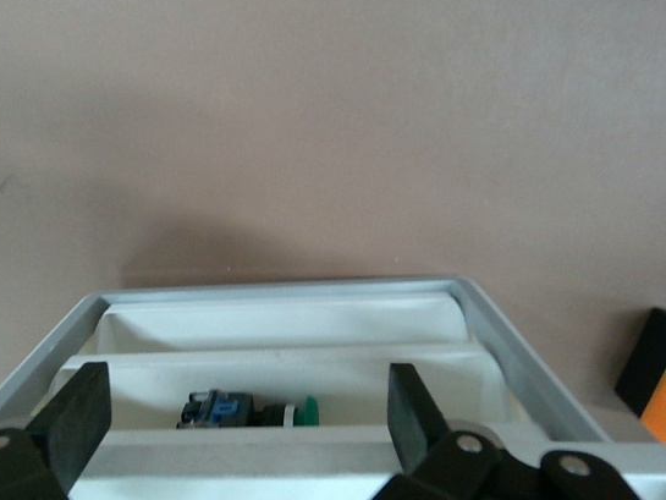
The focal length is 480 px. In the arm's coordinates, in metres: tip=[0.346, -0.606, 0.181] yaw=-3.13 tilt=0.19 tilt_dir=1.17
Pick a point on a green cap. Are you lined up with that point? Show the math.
Green cap: pixel (308, 412)
Where the gripper would land: (283, 231)
Offset right in the image ~ 0.019 m
Offset up in the image ~ -0.075 m
Image right, in the arm's axes = (cos(yaw), sin(yaw)) = (cos(-3.13), sin(-3.13)) = (-1.000, -0.012)
Image up, in the arm's axes = (-sin(yaw), cos(yaw)) = (0.012, -1.000)
Move = offset right * image right + offset up * image up = 0.019 * (-1.000, -0.012) + (-0.075) * (0.012, -1.000) = (-0.020, 0.075) m
New position = tip + move = (0.346, -0.606) + (-0.020, 0.075) = (0.326, -0.531) m
Length of the move = sqrt((-0.020)**2 + 0.075**2) = 0.078 m
Lined up (within 0.02 m)? 0.078 >= 0.02, so no
